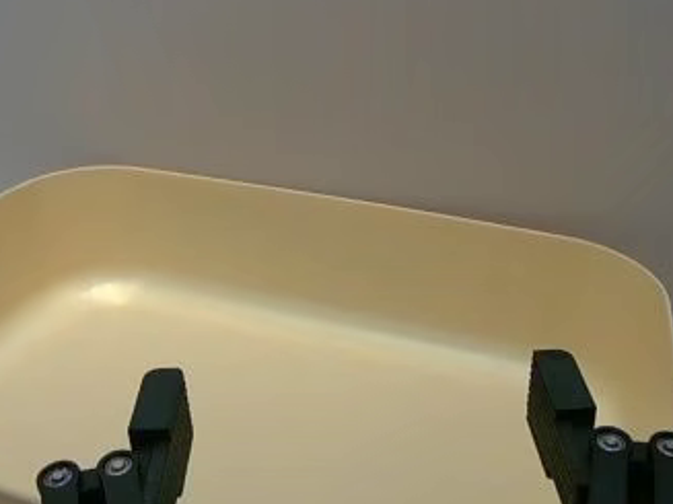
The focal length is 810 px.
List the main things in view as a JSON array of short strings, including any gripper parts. ["pale yellow container", "grey surface", "left gripper finger", "right gripper finger"]
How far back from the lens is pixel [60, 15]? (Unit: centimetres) 46.7 centimetres
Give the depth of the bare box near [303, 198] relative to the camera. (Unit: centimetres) 46.0 centimetres
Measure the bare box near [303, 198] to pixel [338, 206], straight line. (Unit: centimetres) 2.1 centimetres
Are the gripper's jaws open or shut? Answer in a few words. Wide open
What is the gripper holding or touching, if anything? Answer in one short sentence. The gripper isn't holding anything.
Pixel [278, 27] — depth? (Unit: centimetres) 43.3 centimetres
